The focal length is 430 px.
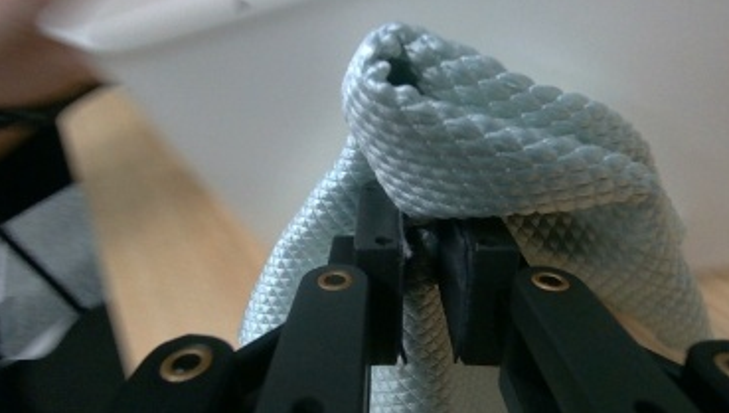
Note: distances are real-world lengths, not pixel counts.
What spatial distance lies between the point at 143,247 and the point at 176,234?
24 mm

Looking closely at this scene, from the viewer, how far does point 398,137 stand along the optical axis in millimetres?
81

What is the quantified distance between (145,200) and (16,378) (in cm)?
14.3

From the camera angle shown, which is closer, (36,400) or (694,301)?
(694,301)

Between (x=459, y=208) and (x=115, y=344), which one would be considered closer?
(x=459, y=208)

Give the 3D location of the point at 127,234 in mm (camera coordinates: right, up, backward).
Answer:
(-162, -19, -296)

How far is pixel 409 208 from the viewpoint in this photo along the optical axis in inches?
3.53

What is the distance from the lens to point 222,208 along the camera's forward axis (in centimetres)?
28.3

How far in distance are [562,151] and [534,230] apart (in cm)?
2.4

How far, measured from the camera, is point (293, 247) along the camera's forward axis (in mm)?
102

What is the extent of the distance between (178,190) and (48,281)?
0.343 metres

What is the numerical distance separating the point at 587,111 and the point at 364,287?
54mm

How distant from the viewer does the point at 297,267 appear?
4.04 inches

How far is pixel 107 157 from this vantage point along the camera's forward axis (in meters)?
0.375

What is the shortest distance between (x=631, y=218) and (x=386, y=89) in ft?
0.193

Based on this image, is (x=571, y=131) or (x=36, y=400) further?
(x=36, y=400)

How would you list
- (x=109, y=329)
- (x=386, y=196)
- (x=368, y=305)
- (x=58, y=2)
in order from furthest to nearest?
(x=109, y=329)
(x=58, y=2)
(x=386, y=196)
(x=368, y=305)

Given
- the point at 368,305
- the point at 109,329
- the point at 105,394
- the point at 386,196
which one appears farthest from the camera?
the point at 109,329

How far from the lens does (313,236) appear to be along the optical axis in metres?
0.100

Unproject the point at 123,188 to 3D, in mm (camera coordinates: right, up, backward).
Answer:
(-187, 14, -335)

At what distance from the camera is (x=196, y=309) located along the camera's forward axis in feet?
0.768

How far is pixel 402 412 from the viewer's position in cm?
9.4

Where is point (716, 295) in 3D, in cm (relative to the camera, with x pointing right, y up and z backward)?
(13.3, -3.4, -15.9)
